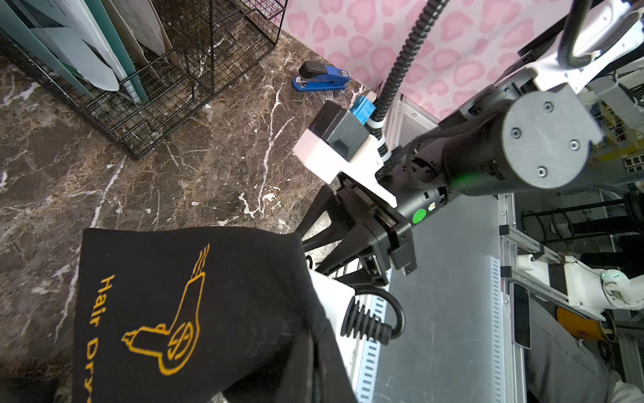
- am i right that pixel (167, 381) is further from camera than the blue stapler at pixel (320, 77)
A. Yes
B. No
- B
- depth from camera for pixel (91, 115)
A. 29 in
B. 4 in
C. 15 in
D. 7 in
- C
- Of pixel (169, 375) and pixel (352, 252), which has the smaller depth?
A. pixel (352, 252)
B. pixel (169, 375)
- B
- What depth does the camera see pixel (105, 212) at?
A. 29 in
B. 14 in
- B
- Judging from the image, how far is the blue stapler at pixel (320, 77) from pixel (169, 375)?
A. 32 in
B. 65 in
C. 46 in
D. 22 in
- D
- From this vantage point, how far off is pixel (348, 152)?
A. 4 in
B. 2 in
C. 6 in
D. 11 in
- C
